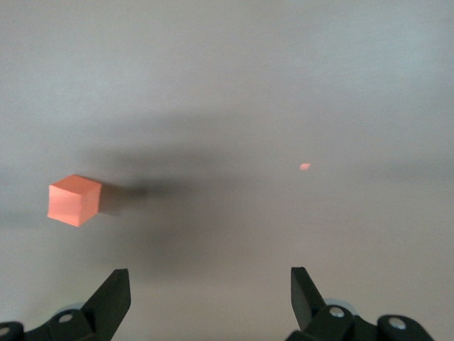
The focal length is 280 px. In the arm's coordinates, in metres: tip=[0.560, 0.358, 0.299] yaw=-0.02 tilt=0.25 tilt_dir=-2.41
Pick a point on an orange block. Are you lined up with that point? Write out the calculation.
Orange block: pixel (74, 195)
Where the gripper would land: (254, 155)
Error right in the picture ~ -0.283 m
Error up in the picture ~ -0.057 m
Picture right, in the arm's axes = (cos(yaw), sin(yaw)) = (cos(-0.02), sin(-0.02)) = (1.000, -0.020)
Picture up, in the arm's axes = (-sin(yaw), cos(yaw)) = (0.020, 1.000)
Move = error right * picture right + error up * picture up = -0.283 * (1.000, -0.020) + (-0.057) * (0.020, 1.000) = (-0.284, -0.051) m
Goal = tip + move = (0.560, 0.358) + (-0.284, -0.051) = (0.276, 0.307) m
Distance to move = sqrt((-0.284)**2 + (-0.051)**2) = 0.289 m
Lined up (within 0.02 m)? 0.289 >= 0.02, so no
